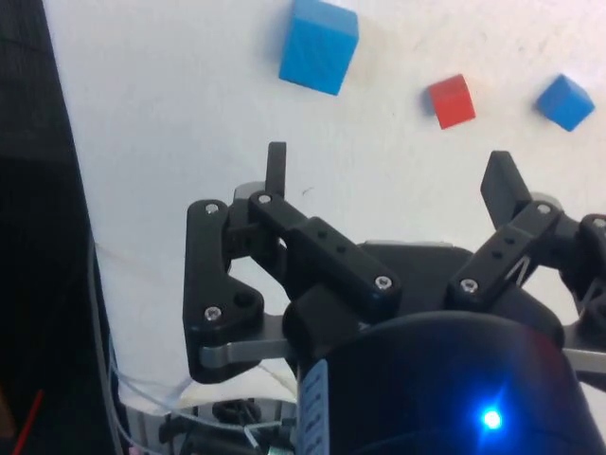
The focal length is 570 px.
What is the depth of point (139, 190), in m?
0.583
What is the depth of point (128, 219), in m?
0.610
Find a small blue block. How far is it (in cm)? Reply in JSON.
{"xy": [564, 103], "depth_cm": 47.2}
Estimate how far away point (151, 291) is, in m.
0.682
